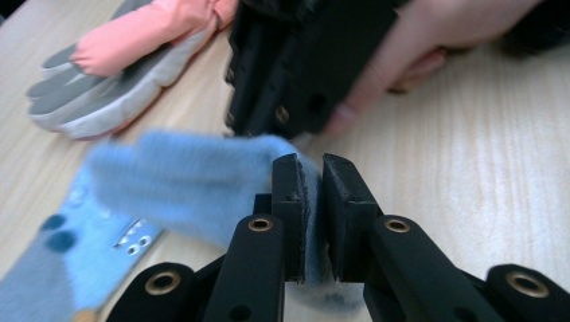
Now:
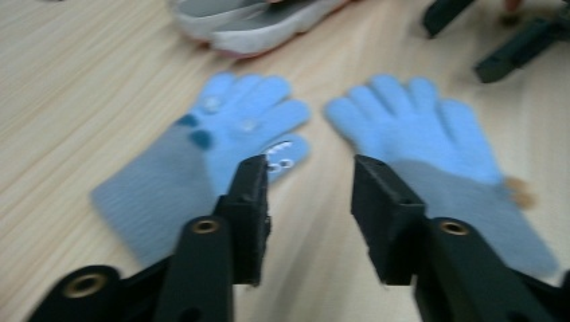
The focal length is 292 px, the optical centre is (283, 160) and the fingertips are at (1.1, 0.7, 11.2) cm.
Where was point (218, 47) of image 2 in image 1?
[71, 137]
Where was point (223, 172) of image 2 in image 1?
[87, 268]
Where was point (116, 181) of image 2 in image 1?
out of view
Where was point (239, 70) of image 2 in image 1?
[115, 144]
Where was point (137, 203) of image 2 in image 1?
out of view
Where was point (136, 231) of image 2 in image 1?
out of view
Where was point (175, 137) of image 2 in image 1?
[37, 246]
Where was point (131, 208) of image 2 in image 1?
out of view
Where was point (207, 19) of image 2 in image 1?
[59, 112]
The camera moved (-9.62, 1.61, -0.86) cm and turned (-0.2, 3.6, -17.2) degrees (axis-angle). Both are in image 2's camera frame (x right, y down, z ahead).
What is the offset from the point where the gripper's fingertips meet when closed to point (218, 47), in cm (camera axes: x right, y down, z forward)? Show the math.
Same point in image 1: (71, 137)
Lens distortion: small
Without the rotation = (71, 137) rotated by (0.2, -3.6, 17.2) degrees = (59, 67)
Disparity in x = 59 - 218 = -159 px
Pixels from centre = 59 - 283 = -224 px
Depth = (focal length * move right - pixels from centre * move ahead) / disparity = (292 * (-9.62) - (-224) * (-0.86)) / (-159) = (-2809.04 - 192.64) / (-159) = -3001.68 / (-159) = 18.9 cm
Right of the camera = (x - centre x) * depth / focal length = (218 - 283) * 18.9 / 292 = -4.2 cm
Down from the camera = (y - centre y) * depth / focal length = (47 - 160) * 18.9 / 292 = -7.3 cm
Offset = (right, down, depth) - fingertips = (-4.2, -7.3, 18.9) - (1.1, 0.7, 11.2) = (-5.3, -8.0, 7.7) cm
If I closed now, would that point be between the fingertips? no
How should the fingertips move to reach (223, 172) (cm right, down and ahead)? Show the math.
Same point in image 1: (87, 268)
Lens distortion: small
Without the rotation = (87, 268) rotated by (0.2, -3.6, 17.2) degrees = (35, 204)
Disparity in x = 35 - 223 = -188 px
Pixels from centre = 35 - 283 = -248 px
Depth = (focal length * move right - pixels from centre * move ahead) / disparity = (292 * (-9.62) - (-248) * (-0.86)) / (-188) = (-2809.04 - 213.28) / (-188) = -3022.32 / (-188) = 16.1 cm
Right of the camera = (x - centre x) * depth / focal length = (223 - 283) * 16.1 / 292 = -3.3 cm
Down from the camera = (y - centre y) * depth / focal length = (172 - 160) * 16.1 / 292 = 0.7 cm
Offset = (right, down, depth) - fingertips = (-3.3, 0.7, 16.1) - (1.1, 0.7, 11.2) = (-4.4, 0.0, 4.9) cm
If I closed now, would that point be between the fingertips? no
